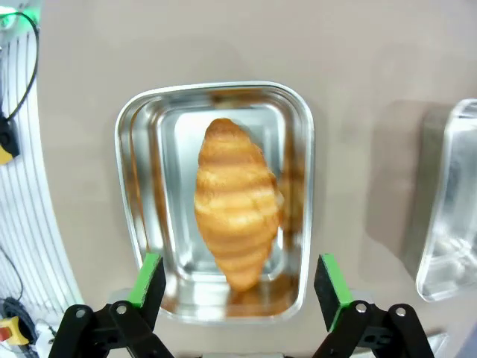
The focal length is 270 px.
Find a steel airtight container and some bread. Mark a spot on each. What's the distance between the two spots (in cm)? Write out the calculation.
Steel airtight container: at (142, 194), depth ≈ 19.9 cm
Bread: at (236, 212), depth ≈ 18.4 cm
Offset in the image plane ≈ 7.4 cm
Depth offset = 19.9 − 18.4 = 1.5 cm
Total distance = √(offset in the image plane² + depth offset²) = √(7.4² + 1.5²) = 7.6 cm
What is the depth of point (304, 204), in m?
0.174
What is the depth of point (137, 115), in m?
0.171
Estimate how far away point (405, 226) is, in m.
0.231
